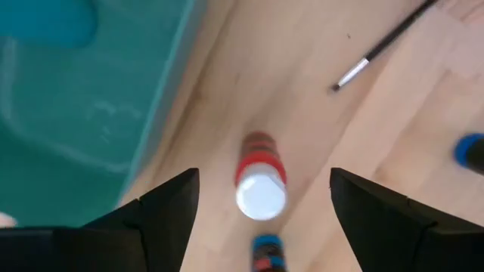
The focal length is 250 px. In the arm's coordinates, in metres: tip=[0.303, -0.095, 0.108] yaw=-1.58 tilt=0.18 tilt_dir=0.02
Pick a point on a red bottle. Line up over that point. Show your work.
Red bottle: pixel (261, 177)
Where the gripper would land: (261, 158)
Error right in the picture ≈ -0.001 m
Error up in the picture ≈ -0.006 m
Picture right, in the arm's axes = (cos(yaw), sin(yaw)) = (cos(-1.58), sin(-1.58)) = (-0.009, -1.000)
Picture up, in the arm's axes = (-sin(yaw), cos(yaw)) = (1.000, -0.009)
Move = error right · picture right + error up · picture up = -0.001 · (-0.009, -1.000) + (-0.006) · (1.000, -0.009) = (-0.006, 0.001) m
New position = tip + move = (0.303, -0.095) + (-0.006, 0.001) = (0.297, -0.094) m
Length of the move = √((-0.006)² + 0.001²) = 0.006 m
Already lined up (within 0.02 m)? 0.006 < 0.02, so yes
